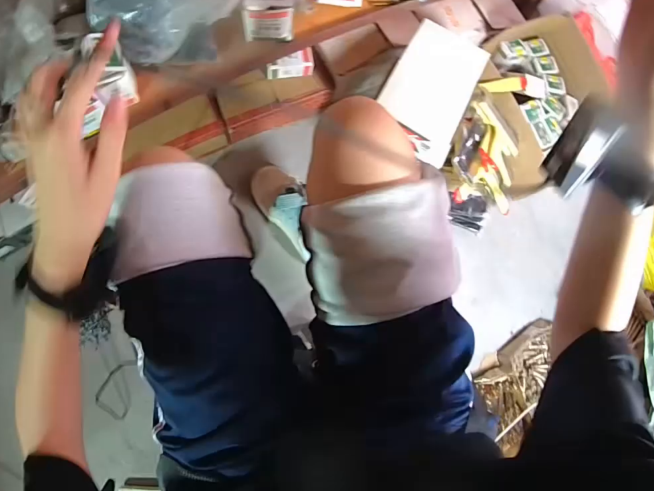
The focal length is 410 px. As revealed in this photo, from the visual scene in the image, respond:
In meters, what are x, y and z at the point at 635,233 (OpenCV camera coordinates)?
(0.239, 0.000, 0.251)

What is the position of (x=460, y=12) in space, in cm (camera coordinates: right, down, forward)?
(32.0, -52.5, 79.9)

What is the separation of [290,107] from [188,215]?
54.8 centimetres

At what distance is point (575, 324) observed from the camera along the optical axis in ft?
1.014

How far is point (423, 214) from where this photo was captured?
375mm

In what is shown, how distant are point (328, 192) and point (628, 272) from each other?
0.283 metres

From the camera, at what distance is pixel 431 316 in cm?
40.2

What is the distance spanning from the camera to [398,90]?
2.148 feet

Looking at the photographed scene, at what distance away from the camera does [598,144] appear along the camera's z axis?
8.88 inches

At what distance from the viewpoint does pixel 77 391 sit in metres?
0.279

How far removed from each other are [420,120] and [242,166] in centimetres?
42.4

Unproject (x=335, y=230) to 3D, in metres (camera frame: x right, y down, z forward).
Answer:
(0.008, -0.014, 0.383)

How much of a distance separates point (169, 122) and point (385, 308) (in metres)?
0.579

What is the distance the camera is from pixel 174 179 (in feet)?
1.095

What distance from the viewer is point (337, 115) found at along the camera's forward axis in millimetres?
373

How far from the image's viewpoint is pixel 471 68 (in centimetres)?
69.8
